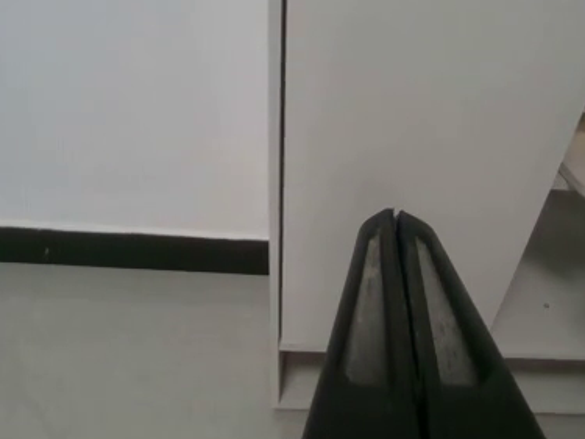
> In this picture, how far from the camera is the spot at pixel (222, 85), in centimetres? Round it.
About 60 centimetres.
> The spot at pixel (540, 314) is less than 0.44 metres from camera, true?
No.
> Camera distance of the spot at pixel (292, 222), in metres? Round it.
About 0.41 metres.
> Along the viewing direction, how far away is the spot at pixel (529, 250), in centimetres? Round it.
About 64 centimetres.
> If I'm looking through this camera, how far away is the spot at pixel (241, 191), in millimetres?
About 684 millimetres.
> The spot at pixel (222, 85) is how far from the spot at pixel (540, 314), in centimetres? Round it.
About 45 centimetres.
